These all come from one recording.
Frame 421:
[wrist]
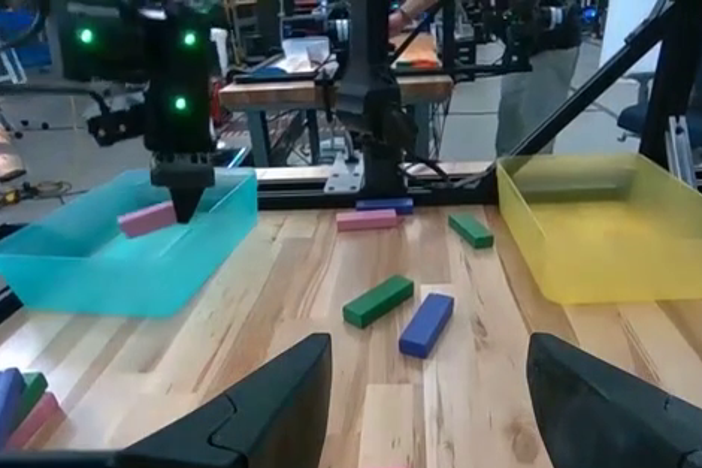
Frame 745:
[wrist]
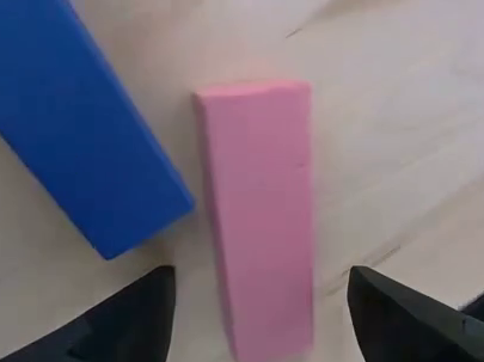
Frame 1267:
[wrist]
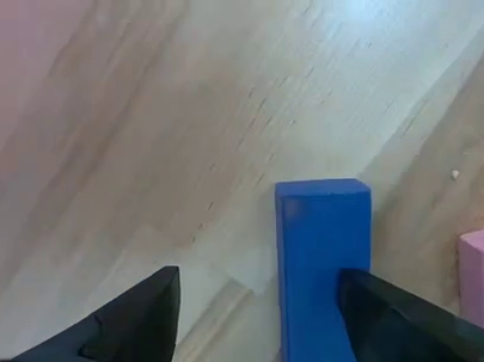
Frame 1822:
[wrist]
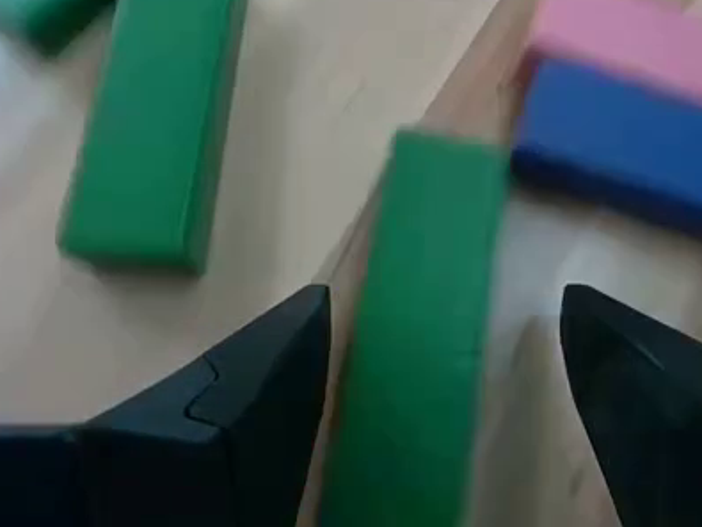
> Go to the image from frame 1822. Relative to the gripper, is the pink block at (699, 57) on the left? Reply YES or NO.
NO
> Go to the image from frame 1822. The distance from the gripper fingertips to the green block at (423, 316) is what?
around 9 mm
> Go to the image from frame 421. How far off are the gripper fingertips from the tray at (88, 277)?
around 441 mm
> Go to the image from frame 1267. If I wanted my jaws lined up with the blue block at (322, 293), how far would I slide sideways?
right: 15 mm
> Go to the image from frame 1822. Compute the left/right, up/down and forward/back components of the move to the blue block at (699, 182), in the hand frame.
right: 50 mm, up: 21 mm and forward: 15 mm
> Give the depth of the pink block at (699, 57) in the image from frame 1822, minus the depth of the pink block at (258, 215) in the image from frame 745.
31 mm
